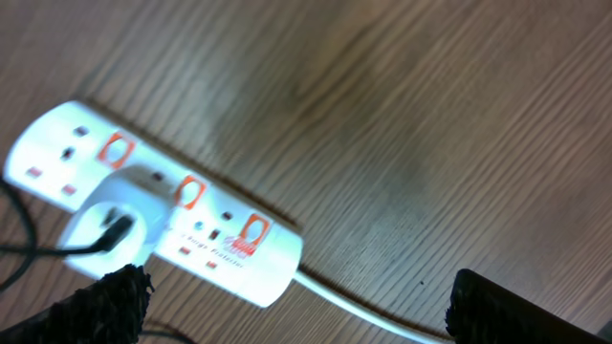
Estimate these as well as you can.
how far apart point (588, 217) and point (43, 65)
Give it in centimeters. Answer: Approximately 46.8 cm.
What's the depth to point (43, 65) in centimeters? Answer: Looks like 20.3 cm.
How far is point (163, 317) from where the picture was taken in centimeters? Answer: Its depth is about 26.2 cm.
